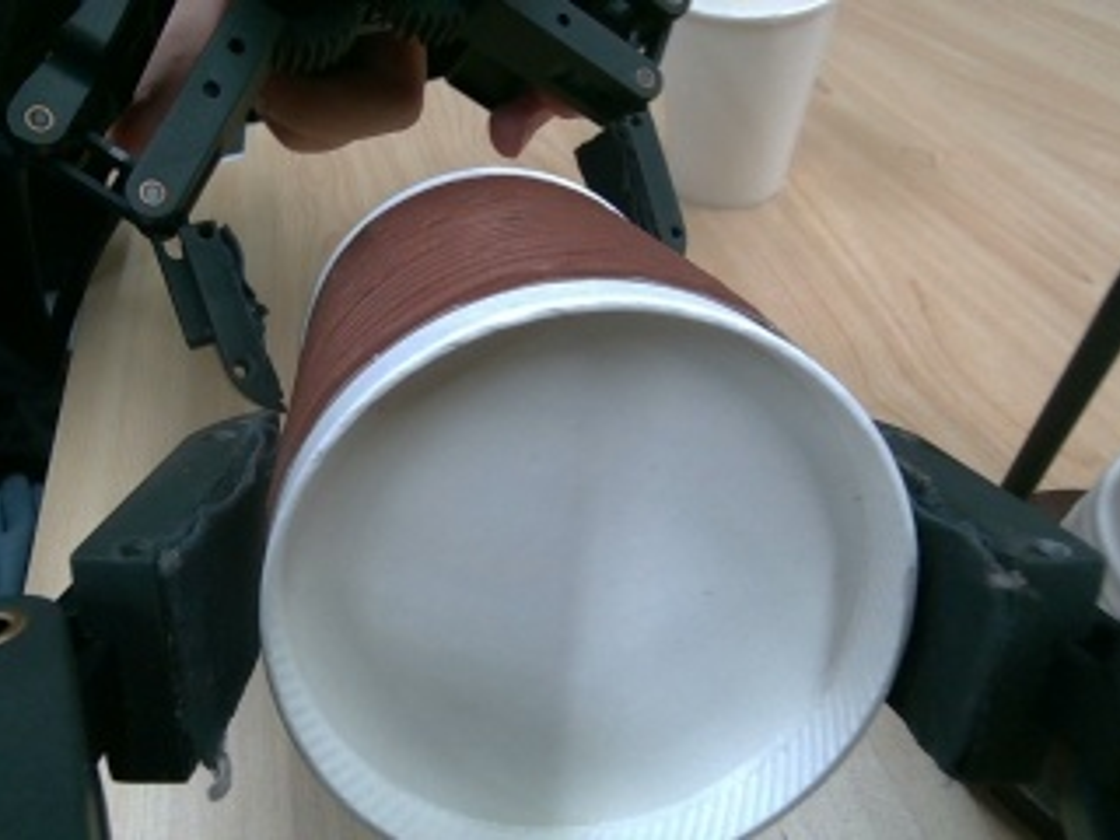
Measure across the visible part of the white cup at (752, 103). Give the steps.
True span: about 5.8 cm
Edges: (666, 103), (806, 103)
Span in the image = 806 - 666 = 140 px
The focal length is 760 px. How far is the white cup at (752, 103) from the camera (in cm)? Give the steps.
Depth = focal length * true span / span in the image = 760 * 5.8 / 140 = 31.5 cm
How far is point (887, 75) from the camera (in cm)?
41.1
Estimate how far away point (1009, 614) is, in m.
0.07
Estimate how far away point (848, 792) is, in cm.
18.6
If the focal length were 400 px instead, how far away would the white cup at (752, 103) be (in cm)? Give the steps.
Depth = focal length * true span / span in the image = 400 * 5.8 / 140 = 16.6 cm
